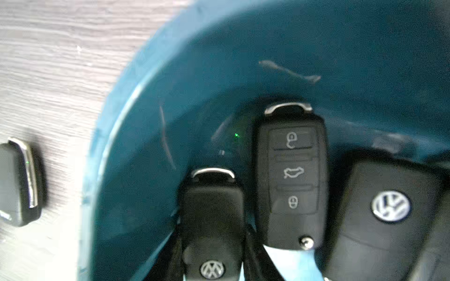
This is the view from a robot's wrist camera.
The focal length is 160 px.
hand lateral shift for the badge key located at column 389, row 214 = Right 6.6 cm
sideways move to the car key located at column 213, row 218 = Left 0.3 cm
